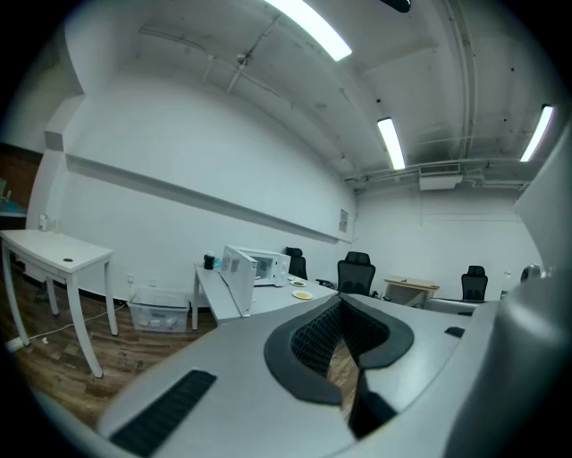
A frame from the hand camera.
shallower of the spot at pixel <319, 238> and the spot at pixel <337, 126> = the spot at pixel <337, 126>
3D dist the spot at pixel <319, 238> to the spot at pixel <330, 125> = 240 centimetres
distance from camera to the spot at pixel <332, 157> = 286 centimetres
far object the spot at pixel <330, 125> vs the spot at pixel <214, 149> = the spot at pixel <330, 125>
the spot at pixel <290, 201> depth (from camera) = 231 centimetres
